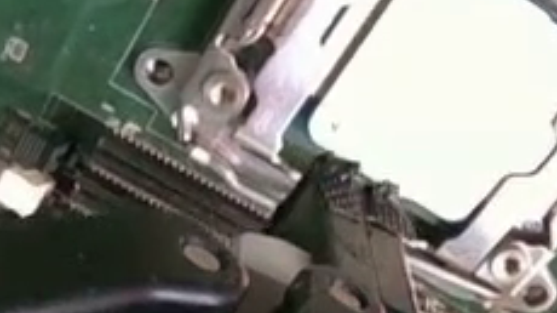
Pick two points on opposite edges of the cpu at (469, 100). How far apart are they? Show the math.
Real span ≈ 4.1 cm
Endpoints: (367, 36), (546, 148)
Apparent span = √((546 − 367)² + (148 − 36)²) = 211 px
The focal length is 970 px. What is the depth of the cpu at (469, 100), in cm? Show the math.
Depth = focal length × real span ÷ apparent span = 970 × 4.1 ÷ 211 = 18.8 cm
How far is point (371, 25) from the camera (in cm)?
17.4
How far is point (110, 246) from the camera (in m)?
0.10
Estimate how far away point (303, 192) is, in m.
0.16
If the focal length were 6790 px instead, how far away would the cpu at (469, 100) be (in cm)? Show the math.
Depth = focal length × real span ÷ apparent span = 6790 × 4.1 ÷ 211 = 131.9 cm
